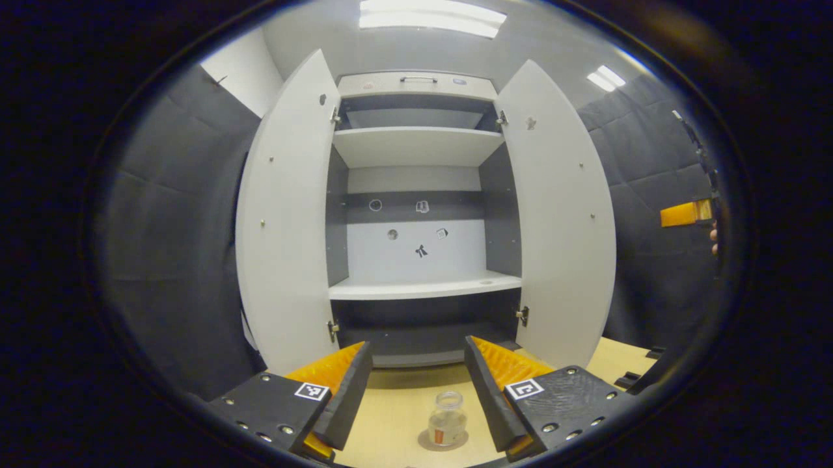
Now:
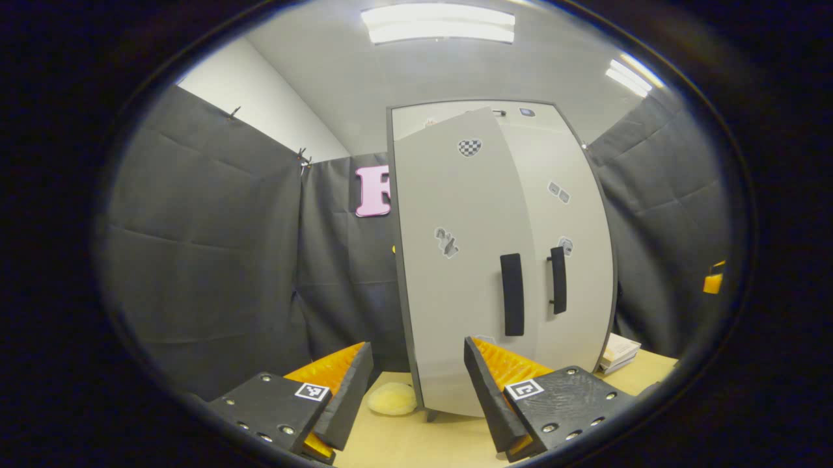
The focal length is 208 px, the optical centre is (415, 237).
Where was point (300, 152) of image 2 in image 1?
[262, 117]
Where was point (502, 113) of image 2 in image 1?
[434, 82]
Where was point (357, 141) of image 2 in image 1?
hidden
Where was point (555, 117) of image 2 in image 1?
[493, 88]
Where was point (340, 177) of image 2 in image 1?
hidden
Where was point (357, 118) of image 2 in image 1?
hidden
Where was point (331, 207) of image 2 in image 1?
hidden
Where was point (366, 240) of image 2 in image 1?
hidden
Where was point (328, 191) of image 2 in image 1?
hidden
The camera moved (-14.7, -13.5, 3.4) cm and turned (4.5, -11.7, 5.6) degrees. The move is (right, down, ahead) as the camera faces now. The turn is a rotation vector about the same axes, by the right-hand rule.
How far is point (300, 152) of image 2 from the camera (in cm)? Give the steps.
Same point in image 1: (262, 117)
Lens distortion: too large to triangulate
Depth by eye ≈ 121.0 cm
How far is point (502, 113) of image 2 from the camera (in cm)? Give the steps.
Same point in image 1: (434, 82)
Lens distortion: too large to triangulate
Depth by eye ≈ 50.0 cm
